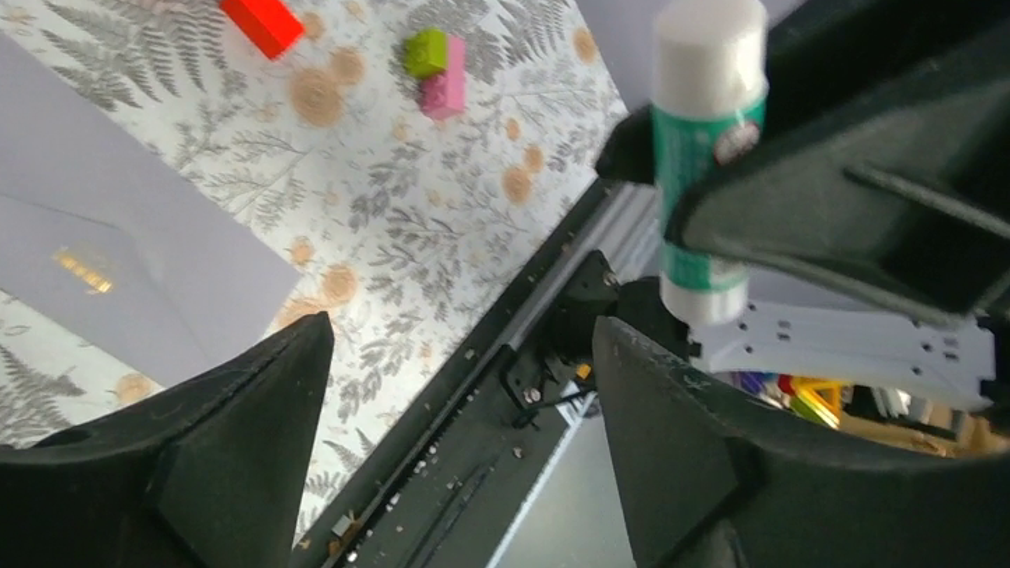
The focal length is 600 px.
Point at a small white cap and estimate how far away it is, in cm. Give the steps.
Location: (714, 23)
Edges: (654, 52), (764, 52)
Span in the image = 764 - 654 = 110 px
True span ~ 1.8 cm
Distance from the camera = focal length * true span / span in the image = 600 * 1.8 / 110 = 9.8 cm
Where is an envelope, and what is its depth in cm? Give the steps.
Location: (14, 177)
Edges: (16, 296), (137, 141)
Span in the image = sqrt((137 - 16)**2 + (296 - 141)**2) = 197 px
True span ~ 10.9 cm
Distance from the camera = focal length * true span / span in the image = 600 * 10.9 / 197 = 33.2 cm
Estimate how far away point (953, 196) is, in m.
0.12
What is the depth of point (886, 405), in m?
1.31
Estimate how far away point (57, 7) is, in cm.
34.5
